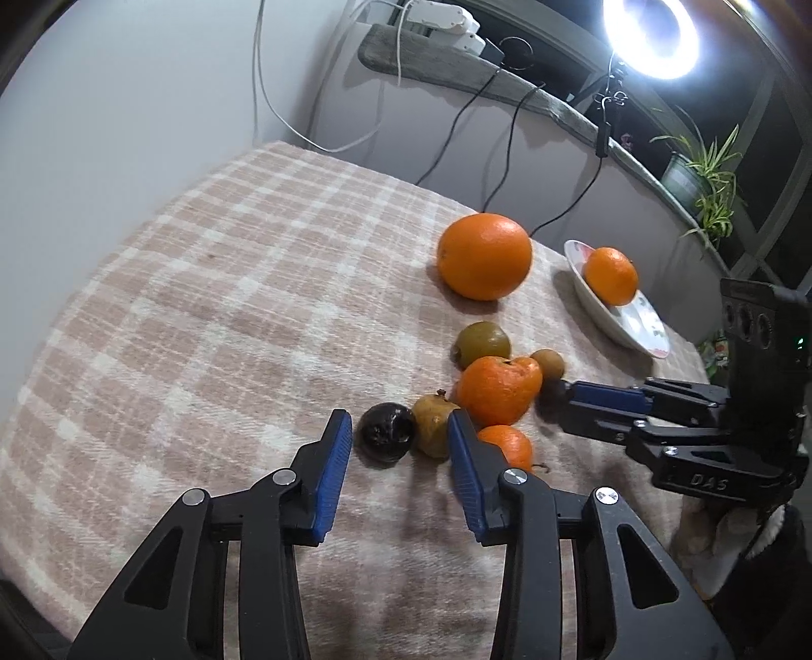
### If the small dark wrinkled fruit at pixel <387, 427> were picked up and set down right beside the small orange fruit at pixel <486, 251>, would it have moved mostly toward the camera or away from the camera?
away from the camera

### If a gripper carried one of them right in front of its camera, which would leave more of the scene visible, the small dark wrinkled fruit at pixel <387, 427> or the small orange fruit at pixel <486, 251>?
the small dark wrinkled fruit

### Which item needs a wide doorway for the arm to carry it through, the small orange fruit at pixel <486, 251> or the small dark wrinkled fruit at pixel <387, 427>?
the small orange fruit

